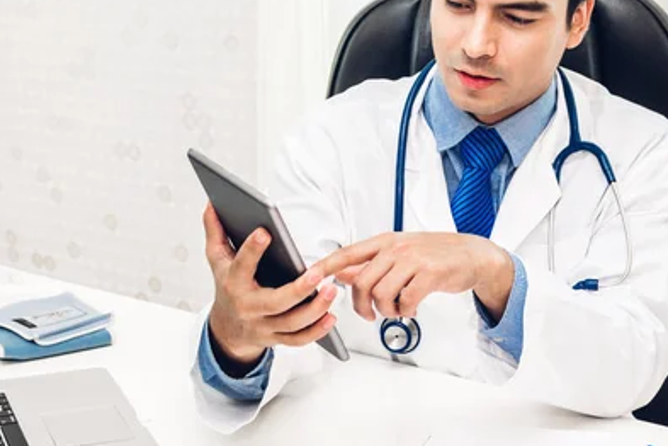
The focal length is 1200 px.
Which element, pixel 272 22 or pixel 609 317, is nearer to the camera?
pixel 609 317

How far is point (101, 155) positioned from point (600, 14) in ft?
4.93

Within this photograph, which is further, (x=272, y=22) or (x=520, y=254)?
(x=272, y=22)

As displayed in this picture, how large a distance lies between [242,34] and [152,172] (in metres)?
0.42

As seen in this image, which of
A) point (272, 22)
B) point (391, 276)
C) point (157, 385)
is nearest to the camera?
point (391, 276)

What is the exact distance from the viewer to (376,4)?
1.72m

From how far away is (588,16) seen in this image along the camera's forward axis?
1.59m

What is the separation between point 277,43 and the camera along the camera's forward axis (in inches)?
91.7

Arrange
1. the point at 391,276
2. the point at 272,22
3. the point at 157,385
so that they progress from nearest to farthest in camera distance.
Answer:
the point at 391,276 → the point at 157,385 → the point at 272,22

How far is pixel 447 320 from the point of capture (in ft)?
5.00

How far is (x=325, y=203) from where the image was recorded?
1.63 m

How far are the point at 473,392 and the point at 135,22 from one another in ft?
5.01

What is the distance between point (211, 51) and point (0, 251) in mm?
897

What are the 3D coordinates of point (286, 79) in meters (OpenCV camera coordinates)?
(-0.09, -0.28, 2.34)

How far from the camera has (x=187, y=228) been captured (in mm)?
2698

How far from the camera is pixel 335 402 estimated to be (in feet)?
4.52

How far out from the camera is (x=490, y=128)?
1.61 metres

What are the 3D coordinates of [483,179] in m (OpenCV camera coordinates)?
(0.20, -0.06, 1.60)

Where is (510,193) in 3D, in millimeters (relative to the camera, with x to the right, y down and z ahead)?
(234, -39, 1582)

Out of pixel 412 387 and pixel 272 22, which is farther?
pixel 272 22

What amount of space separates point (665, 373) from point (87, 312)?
0.75 metres

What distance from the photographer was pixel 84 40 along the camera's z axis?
2.74 meters

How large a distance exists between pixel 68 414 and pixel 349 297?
0.41m
